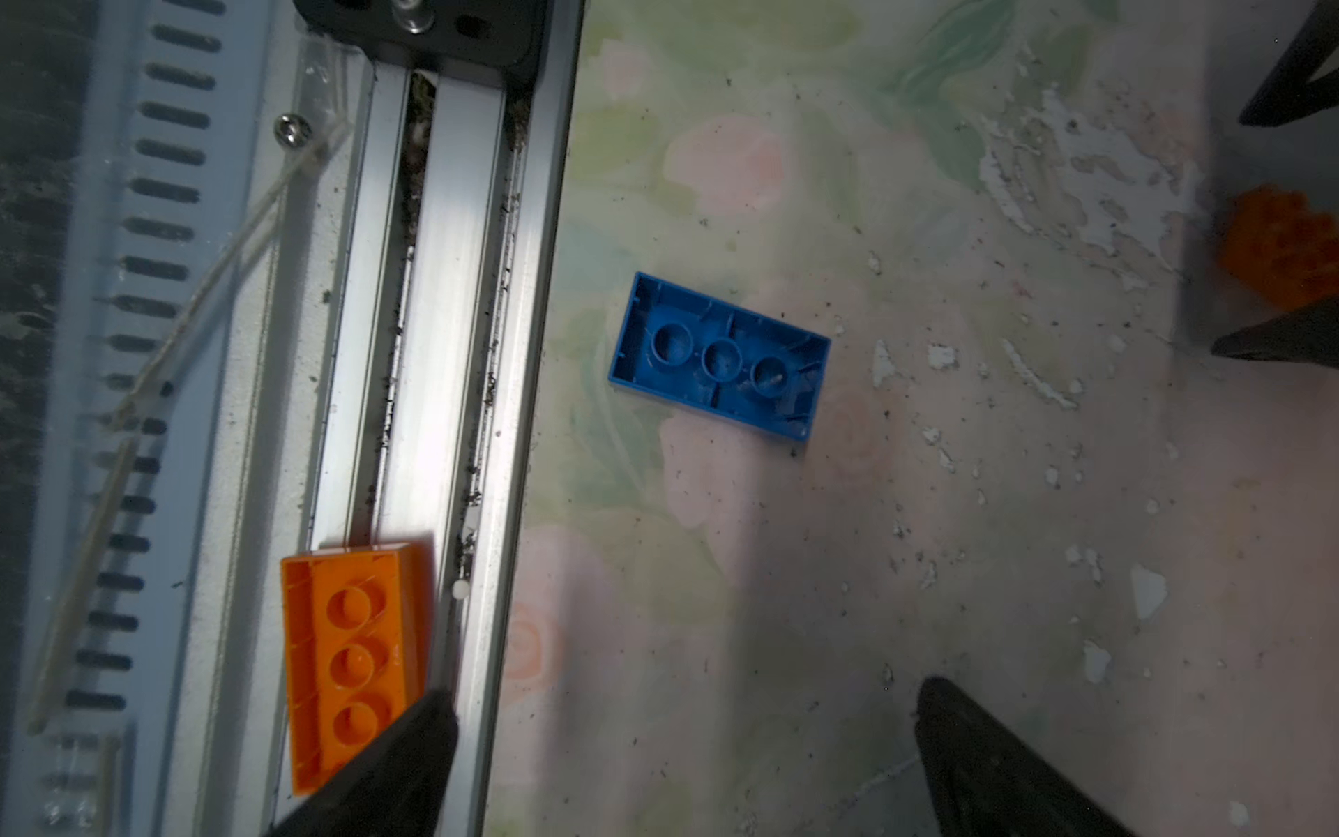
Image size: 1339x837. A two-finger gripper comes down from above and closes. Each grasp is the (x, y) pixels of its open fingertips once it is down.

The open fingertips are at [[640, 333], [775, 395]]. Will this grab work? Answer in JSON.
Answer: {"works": false, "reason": "too_narrow"}

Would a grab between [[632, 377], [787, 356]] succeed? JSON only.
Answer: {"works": false, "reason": "too_narrow"}

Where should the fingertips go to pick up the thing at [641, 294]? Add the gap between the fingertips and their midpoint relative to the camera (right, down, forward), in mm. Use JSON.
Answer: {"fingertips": [[690, 449], [732, 285]], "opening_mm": 54, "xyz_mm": [11, -22, 160]}

